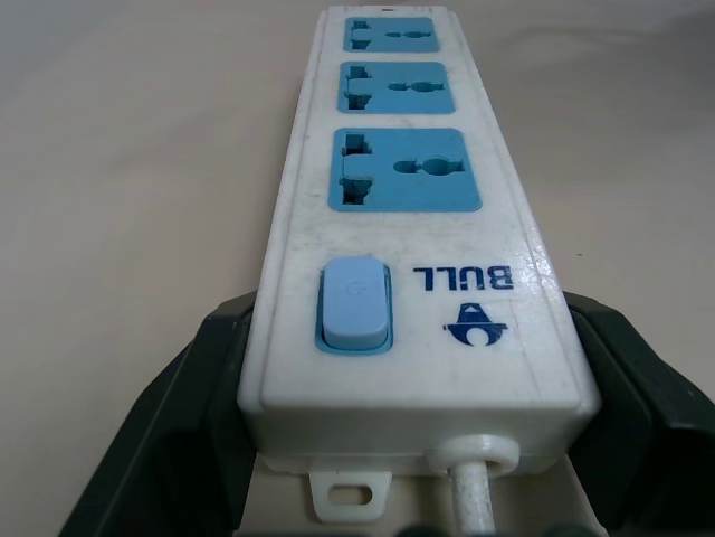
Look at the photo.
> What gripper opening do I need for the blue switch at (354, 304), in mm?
11mm
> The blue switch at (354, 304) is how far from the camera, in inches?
3in
